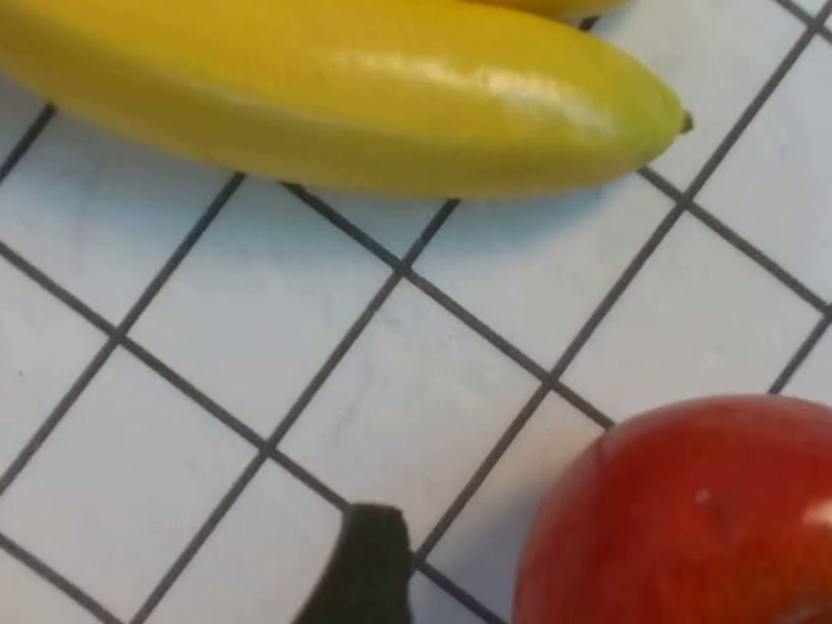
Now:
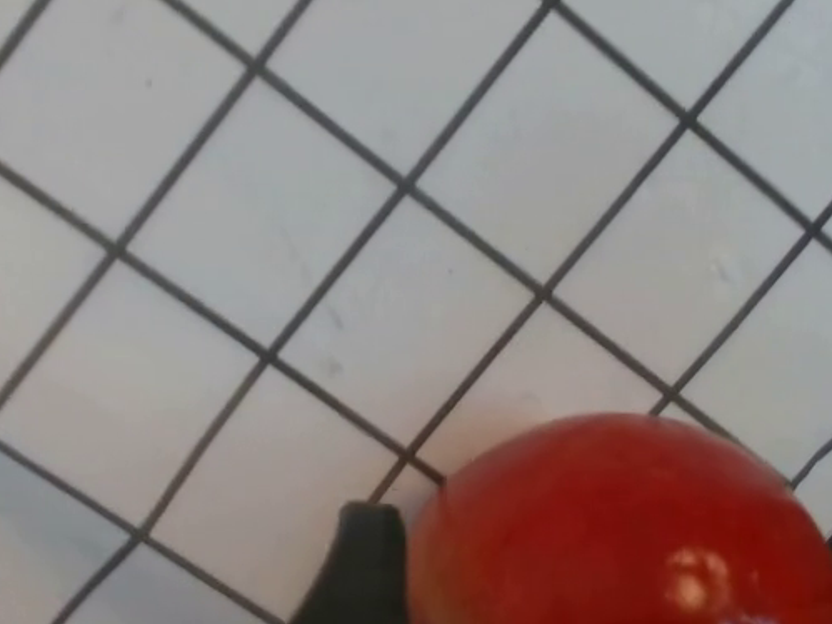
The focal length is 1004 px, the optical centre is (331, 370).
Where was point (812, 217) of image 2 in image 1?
out of view
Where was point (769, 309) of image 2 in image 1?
out of view
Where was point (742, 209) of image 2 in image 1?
out of view
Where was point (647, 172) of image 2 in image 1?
out of view
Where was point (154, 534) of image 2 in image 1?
out of view
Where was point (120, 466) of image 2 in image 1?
out of view
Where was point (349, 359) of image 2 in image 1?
out of view
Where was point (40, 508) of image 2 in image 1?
out of view
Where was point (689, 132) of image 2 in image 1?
out of view
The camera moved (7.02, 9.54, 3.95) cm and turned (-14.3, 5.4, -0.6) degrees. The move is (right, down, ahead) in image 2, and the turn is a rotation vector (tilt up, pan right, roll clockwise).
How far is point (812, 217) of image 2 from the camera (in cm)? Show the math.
In image 1: out of view, so can't triangulate
Depth ≈ 21.8 cm
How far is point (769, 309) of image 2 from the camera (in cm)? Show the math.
In image 1: out of view, so can't triangulate
Depth ≈ 22.1 cm
